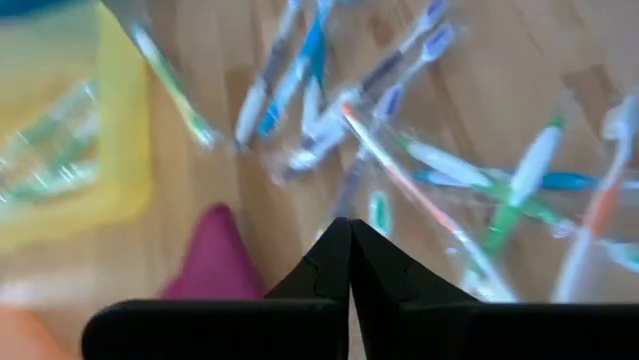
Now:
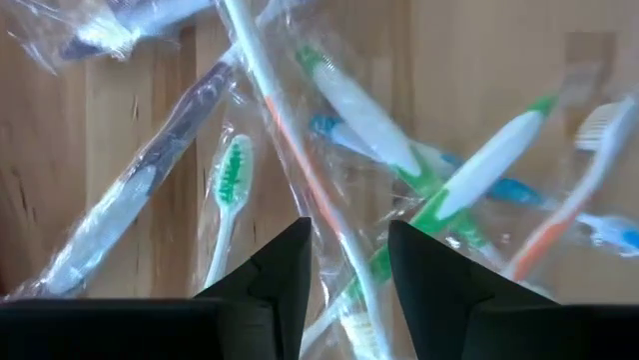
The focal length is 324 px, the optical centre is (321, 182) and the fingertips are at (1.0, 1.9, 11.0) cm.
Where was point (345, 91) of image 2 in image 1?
[429, 152]
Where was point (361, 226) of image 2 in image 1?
[467, 225]
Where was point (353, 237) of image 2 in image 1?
[464, 232]
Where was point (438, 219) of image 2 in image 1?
[514, 208]
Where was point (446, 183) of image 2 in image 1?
[510, 184]
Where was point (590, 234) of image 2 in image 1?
[637, 192]
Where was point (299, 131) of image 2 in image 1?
[411, 180]
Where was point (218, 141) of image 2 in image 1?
[367, 201]
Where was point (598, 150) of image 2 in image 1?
[618, 137]
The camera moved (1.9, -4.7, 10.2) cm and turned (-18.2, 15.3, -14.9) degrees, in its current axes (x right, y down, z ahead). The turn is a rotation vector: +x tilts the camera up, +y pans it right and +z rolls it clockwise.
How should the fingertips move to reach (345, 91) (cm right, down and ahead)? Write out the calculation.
Match in image 1: (429, 152)
Lens distortion: small
Without the rotation = (429, 152) rotated by (18.2, -15.3, 14.9) degrees = (361, 66)
Shift in y = 66 - 91 = -25 px
Pixels from centre = 66 - 182 = -116 px
Depth = (focal length · move down - pixels from centre · move ahead) / shift = (324 · (-4.7) - (-116) · 10.2) / (-25) = (-1522.8 - (-1183.2)) / (-25) = -339.6 / (-25) = 13.6 cm
Right of the camera = (x - centre x) · depth / focal length = (345 - 321) · 13.6 / 324 = 1.0 cm
Down from the camera = (y - centre y) · depth / focal length = (91 - 182) · 13.6 / 324 = -3.8 cm
From the fingertips = (right, down, depth) - fingertips = (1.0, -3.8, 13.6) - (1.0, 1.9, 11.0) = (0.0, -5.7, 2.6) cm
Would closing now pinch that exact spot? no
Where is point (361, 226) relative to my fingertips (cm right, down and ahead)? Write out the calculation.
Match in image 1: (467, 225)
Lens distortion: small
Without the rotation = (467, 225) rotated by (18.2, -15.3, 14.9) degrees = (370, 145)
Shift in y = 145 - 226 = -81 px
Pixels from centre = 145 - 182 = -37 px
Depth = (focal length · move down - pixels from centre · move ahead) / shift = (324 · (-4.7) - (-37) · 10.2) / (-81) = (-1522.8 - (-377.4)) / (-81) = -1145.4 / (-81) = 14.1 cm
Right of the camera = (x - centre x) · depth / focal length = (361 - 321) · 14.1 / 324 = 1.7 cm
Down from the camera = (y - centre y) · depth / focal length = (226 - 182) · 14.1 / 324 = 1.9 cm
From the fingertips = (right, down, depth) - fingertips = (1.7, 1.9, 14.1) - (1.0, 1.9, 11.0) = (0.7, 0.0, 3.1) cm
Would closing now pinch that exact spot? no
